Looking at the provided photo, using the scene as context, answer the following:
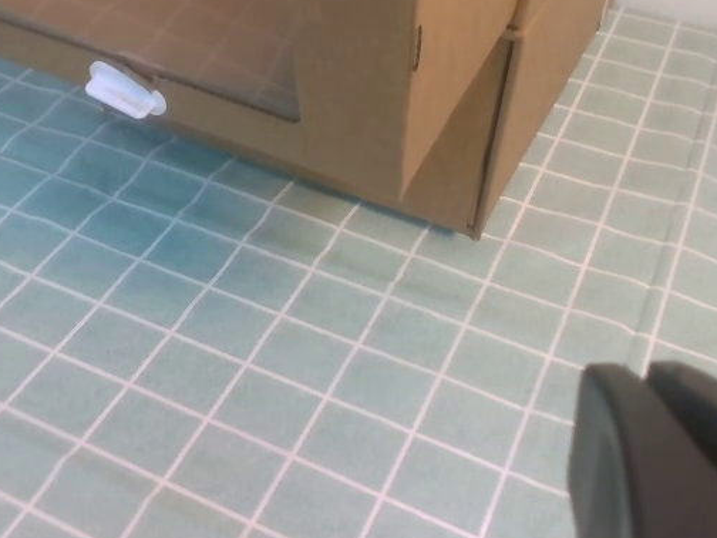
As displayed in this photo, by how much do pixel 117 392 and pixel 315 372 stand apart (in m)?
0.102

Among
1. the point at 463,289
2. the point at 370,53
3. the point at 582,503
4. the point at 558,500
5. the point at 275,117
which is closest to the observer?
the point at 582,503

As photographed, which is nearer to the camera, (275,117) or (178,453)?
(275,117)

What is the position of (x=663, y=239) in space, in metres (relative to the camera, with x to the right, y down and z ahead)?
(0.185, -0.018, 0.539)

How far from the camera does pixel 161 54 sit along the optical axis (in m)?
0.358

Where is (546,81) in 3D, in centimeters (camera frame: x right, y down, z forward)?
(11.9, -11.8, 55.2)

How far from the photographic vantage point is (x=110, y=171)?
1.834 ft

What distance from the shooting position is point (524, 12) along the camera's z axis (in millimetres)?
423

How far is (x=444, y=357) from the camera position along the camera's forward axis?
0.463 meters

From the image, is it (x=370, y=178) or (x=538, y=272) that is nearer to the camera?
(x=370, y=178)

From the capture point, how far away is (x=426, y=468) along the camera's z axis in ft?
1.358

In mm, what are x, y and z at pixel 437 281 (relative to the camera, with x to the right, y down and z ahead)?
(46, 7, 503)

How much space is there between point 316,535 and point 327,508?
0.014 meters

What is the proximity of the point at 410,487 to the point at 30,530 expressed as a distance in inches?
6.82

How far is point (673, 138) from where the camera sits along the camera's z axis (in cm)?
61.4

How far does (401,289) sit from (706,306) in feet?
0.560

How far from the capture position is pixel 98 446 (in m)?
0.412

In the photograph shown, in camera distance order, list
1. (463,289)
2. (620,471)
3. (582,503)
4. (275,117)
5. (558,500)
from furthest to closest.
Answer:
(463,289) > (558,500) > (275,117) > (582,503) > (620,471)

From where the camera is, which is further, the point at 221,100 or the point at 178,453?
the point at 178,453

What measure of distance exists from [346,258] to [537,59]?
0.510 ft

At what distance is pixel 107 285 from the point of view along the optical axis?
48.7 centimetres

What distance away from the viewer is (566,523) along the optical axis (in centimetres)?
39.9

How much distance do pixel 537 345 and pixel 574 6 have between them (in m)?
0.216
